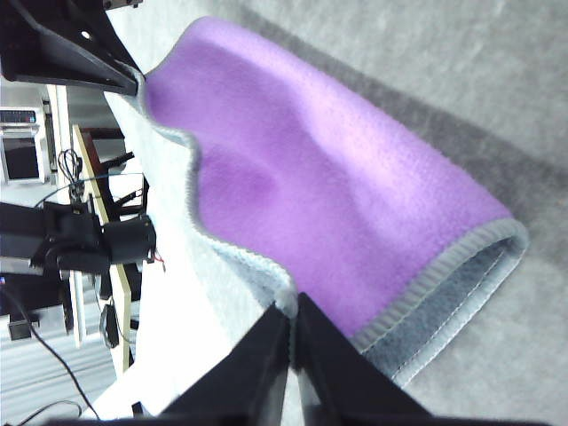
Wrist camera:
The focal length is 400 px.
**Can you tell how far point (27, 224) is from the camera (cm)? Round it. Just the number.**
47

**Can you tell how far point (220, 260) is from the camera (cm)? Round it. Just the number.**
36

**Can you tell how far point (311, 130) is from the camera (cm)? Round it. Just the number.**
20

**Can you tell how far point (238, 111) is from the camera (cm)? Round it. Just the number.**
23

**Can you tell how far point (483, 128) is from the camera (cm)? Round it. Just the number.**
14

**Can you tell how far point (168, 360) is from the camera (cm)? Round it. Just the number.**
58

